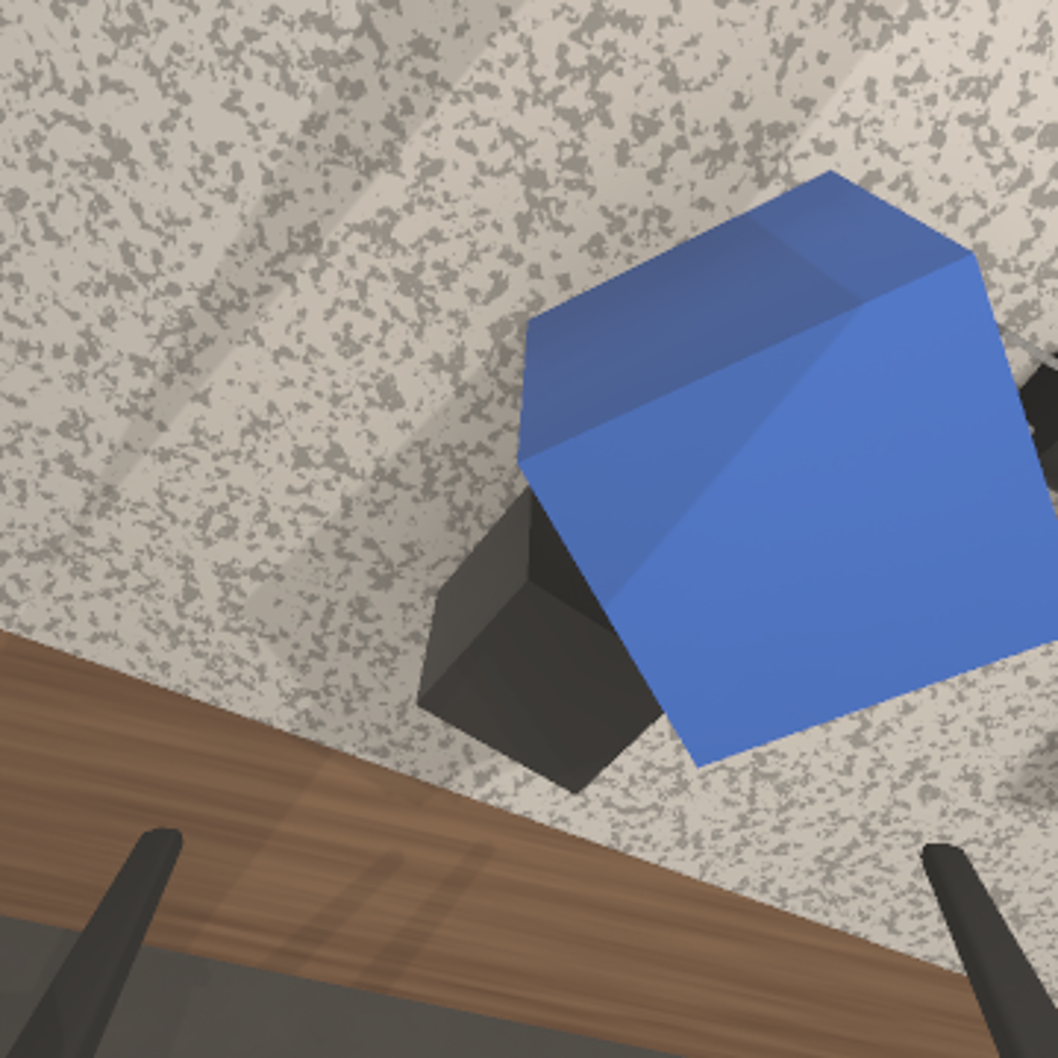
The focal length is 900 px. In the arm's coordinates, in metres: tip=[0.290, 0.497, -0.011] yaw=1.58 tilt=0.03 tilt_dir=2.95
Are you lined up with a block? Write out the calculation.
Block: pixel (533, 656)
Going straight down, the gripper lands at: (549, 618)
Offset right in the picture: about -0.003 m
Offset up in the picture: about -0.009 m
Picture right, in the arm's axes = (cos(yaw), sin(yaw)) = (cos(1.58), sin(1.58)) = (-0.009, 1.000)
Picture up, in the arm's axes = (-sin(yaw), cos(yaw)) = (-1.000, -0.009)
Move = offset right * picture right + offset up * picture up = -0.003 * (-0.009, 1.000) + (-0.009) * (-1.000, -0.009) = (0.009, -0.003) m
Target = tip + move = (0.290, 0.497) + (0.009, -0.003) = (0.299, 0.494) m
Length of the move = sqrt(0.009^2 + (-0.003)^2) = 0.009 m
Lined up (within 0.02 m)? 0.009 < 0.02, so yes
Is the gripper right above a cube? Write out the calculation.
Cube: pixel (794, 468)
Going straight down, the gripper lands at: (549, 618)
Offset right in the picture: about 0.033 m
Offset up in the picture: about 0.045 m
Picture right, in the arm's axes = (cos(yaw), sin(yaw)) = (cos(1.58), sin(1.58)) = (-0.009, 1.000)
Picture up, in the arm's axes = (-sin(yaw), cos(yaw)) = (-1.000, -0.009)
Move = offset right * picture right + offset up * picture up = 0.033 * (-0.009, 1.000) + 0.045 * (-1.000, -0.009) = (-0.045, 0.033) m
Target = tip + move = (0.290, 0.497) + (-0.045, 0.033) = (0.245, 0.530) m
Length of the move = sqrt((-0.045)^2 + 0.033^2) = 0.056 m
Lined up (within 0.02 m)? 0.056 >= 0.02, so no
